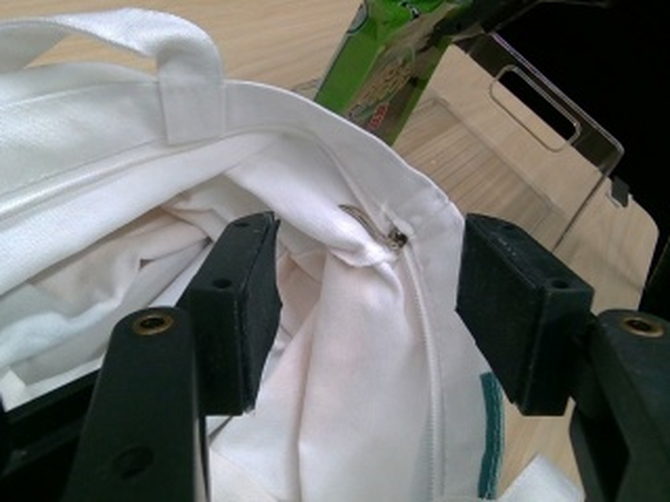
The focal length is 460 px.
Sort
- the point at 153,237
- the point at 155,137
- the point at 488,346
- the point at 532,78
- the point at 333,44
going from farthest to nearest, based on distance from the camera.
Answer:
the point at 333,44
the point at 532,78
the point at 153,237
the point at 155,137
the point at 488,346

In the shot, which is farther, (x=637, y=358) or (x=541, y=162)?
(x=541, y=162)

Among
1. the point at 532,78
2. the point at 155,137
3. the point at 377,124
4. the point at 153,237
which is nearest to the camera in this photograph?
the point at 155,137

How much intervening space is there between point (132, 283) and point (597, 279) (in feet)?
1.21

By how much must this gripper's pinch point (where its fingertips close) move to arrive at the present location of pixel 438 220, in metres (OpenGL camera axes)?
(0.033, 0.015, -0.080)

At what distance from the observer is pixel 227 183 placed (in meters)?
0.21

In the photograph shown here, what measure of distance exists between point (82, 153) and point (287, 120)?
7.9 cm

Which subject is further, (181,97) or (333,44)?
(333,44)

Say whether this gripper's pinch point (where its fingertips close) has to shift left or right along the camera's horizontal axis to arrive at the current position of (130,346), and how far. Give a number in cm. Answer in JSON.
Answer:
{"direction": "left", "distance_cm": 4.2}

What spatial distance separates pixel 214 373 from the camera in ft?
0.27

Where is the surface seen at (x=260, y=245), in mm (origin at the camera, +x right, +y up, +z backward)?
(-16, 1, -97)

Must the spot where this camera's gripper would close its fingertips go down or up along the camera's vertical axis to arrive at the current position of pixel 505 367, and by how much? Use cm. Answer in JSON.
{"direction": "down", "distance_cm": 2.1}

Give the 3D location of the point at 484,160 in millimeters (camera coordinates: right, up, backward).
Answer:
(140, 85, -422)

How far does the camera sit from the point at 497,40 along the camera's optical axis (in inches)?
15.35

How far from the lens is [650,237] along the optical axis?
1.540 feet

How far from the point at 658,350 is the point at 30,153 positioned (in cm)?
18.2

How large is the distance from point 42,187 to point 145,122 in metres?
0.04

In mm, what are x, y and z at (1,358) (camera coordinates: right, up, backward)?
(-118, -38, -160)

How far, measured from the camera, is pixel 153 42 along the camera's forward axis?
0.479 ft

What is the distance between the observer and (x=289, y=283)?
0.24 m

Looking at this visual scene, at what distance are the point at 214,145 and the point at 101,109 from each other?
0.149 ft

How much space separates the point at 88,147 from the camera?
0.17 m

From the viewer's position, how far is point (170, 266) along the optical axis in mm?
218

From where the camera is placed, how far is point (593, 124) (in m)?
0.36

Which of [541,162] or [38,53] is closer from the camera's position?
[38,53]

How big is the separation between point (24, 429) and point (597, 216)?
19.45 inches

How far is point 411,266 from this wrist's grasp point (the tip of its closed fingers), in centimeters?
9.2
